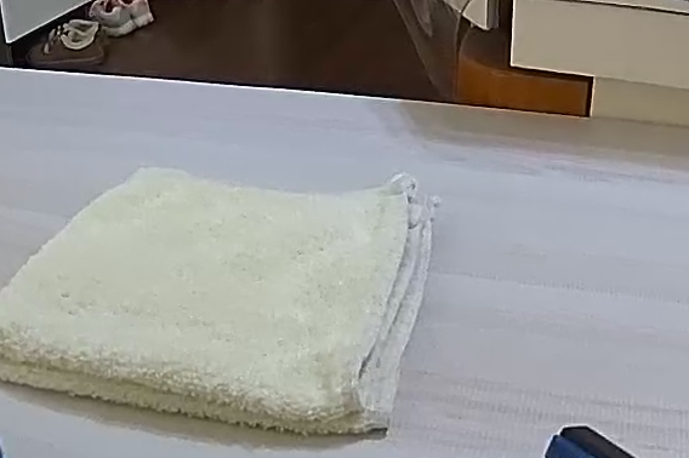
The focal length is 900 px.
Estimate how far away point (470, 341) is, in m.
0.31
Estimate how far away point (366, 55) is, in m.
2.42
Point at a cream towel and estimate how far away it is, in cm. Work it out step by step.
Pixel: (182, 296)
Opposite edges: (0, 293), (418, 307)
Apparent span = √((418 − 0)² + (307 − 293)²) = 418 px
Actual span ≈ 15.3 cm
Depth = focal length × actual span ÷ apparent span = 900 × 15.3 ÷ 418 = 32.9 cm
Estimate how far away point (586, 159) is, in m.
0.42
